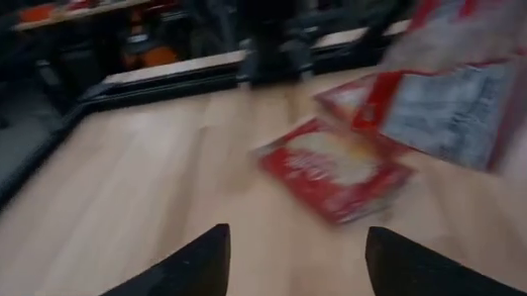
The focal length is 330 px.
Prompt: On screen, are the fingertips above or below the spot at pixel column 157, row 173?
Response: below

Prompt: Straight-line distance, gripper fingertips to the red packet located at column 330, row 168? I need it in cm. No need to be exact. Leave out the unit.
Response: 26

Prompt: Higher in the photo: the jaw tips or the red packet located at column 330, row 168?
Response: the red packet located at column 330, row 168

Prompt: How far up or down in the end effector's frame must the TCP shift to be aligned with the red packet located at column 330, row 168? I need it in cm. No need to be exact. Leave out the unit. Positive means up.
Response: -5

